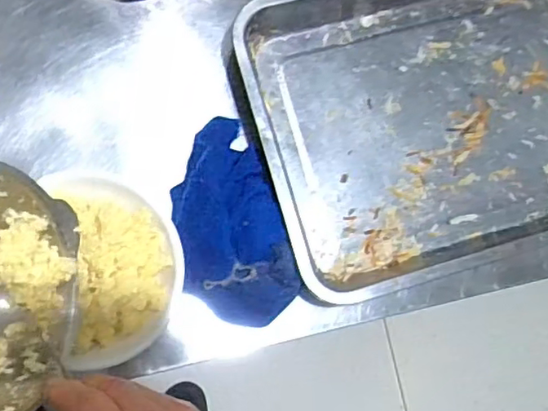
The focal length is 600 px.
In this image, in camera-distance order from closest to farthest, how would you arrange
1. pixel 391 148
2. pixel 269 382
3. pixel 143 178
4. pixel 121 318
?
1. pixel 121 318
2. pixel 143 178
3. pixel 391 148
4. pixel 269 382

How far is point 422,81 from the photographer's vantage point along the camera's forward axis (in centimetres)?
64.7

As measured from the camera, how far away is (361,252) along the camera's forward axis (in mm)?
594

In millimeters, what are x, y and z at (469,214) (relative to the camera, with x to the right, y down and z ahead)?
(194, 11, 628)

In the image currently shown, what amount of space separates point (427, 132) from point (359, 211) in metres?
0.115

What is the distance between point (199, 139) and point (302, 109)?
11.3 cm

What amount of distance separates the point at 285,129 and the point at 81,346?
28.3 centimetres

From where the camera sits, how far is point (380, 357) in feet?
4.714

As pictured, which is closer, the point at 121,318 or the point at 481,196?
the point at 121,318

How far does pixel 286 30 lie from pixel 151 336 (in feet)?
1.074

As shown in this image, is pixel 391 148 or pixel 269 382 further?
pixel 269 382

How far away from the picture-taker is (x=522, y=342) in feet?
5.441

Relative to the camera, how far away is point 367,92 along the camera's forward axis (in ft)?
2.067

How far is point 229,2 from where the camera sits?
2.064 feet

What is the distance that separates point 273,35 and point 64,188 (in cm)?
25.4

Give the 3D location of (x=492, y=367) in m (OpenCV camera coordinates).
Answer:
(0.586, 0.442, 1.666)

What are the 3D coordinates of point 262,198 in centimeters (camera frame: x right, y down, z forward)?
(-1.1, -0.6, 55.2)

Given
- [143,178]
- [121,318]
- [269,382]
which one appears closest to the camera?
[121,318]

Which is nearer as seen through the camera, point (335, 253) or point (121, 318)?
point (121, 318)

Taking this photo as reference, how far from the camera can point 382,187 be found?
2.000 ft

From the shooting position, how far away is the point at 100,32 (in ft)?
1.938

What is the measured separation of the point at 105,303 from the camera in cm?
47.7

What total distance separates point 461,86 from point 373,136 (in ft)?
0.371
